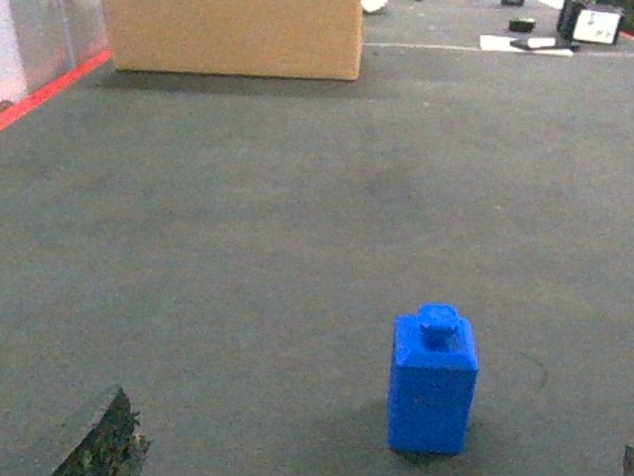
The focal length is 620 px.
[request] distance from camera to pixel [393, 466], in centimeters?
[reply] 35.7
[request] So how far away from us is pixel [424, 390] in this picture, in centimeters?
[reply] 34.0
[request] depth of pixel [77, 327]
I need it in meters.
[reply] 0.478
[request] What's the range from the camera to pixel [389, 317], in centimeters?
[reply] 49.0
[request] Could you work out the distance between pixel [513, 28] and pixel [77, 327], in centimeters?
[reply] 156.1
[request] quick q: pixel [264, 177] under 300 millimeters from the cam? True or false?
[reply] False
